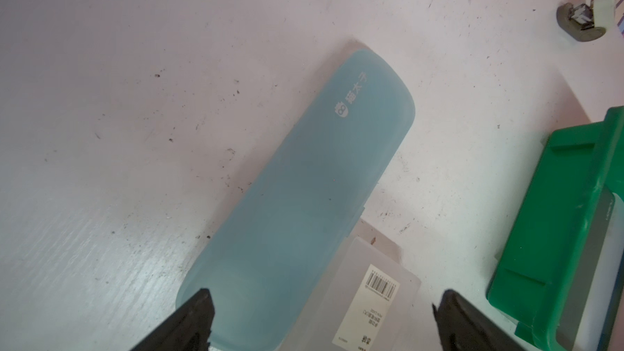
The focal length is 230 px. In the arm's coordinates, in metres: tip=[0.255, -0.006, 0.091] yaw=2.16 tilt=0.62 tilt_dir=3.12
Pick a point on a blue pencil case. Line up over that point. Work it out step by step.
Blue pencil case: at (289, 199)
Spot straight below the gripper: (286, 254)
Error right in the image ~ 0.001 m
Error up in the image ~ 0.034 m
Image right, in the arm's axes = (cos(yaw), sin(yaw)) = (cos(2.16), sin(2.16)) = (-0.556, 0.831)
Image up, in the arm's axes = (-sin(yaw), cos(yaw)) = (-0.831, -0.556)
Move = error right * image right + error up * image up = 0.001 * (-0.556, 0.831) + 0.034 * (-0.831, -0.556) = (-0.029, -0.018) m
Goal = tip + move = (0.255, -0.006) + (-0.029, -0.018) = (0.226, -0.024) m
Distance to move = sqrt((-0.029)**2 + (-0.018)**2) = 0.034 m
Already lined up (within 0.02 m)? 0.034 >= 0.02, so no
